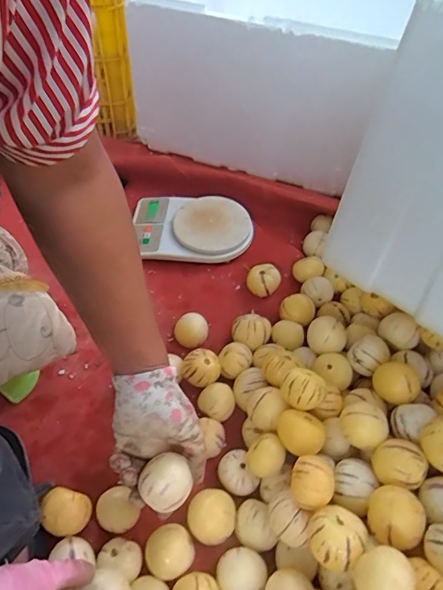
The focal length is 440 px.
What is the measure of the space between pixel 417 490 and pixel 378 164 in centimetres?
43.7

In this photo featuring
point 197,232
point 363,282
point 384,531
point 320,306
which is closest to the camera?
point 384,531

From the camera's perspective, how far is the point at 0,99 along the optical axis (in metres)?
0.237

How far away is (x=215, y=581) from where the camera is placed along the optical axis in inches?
17.55

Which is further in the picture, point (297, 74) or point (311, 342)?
point (297, 74)

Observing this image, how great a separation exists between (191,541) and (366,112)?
594mm

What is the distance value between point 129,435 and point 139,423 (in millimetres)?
31

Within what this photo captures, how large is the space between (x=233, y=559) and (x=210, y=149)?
0.753m

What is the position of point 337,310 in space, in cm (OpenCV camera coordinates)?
(17.6, 2.3, 67.2)

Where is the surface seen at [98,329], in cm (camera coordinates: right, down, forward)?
(-11.8, 3.3, 41.3)

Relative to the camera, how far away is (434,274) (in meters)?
0.637

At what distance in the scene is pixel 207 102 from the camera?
0.872 metres

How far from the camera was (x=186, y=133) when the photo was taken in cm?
93.0

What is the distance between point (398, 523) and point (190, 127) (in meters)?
0.797

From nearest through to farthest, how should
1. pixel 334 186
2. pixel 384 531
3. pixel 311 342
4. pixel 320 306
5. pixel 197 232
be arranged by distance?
pixel 384 531, pixel 311 342, pixel 320 306, pixel 197 232, pixel 334 186

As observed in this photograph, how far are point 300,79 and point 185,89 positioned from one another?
0.915ft

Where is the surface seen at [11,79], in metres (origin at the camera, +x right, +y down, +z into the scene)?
(-0.112, -0.115, 0.228)

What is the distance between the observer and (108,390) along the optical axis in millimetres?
600

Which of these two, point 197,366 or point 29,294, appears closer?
point 29,294

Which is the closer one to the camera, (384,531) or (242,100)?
(384,531)

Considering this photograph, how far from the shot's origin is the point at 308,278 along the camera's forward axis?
71.4cm

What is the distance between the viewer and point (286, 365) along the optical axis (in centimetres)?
54.5

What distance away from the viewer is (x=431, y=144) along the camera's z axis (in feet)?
1.774
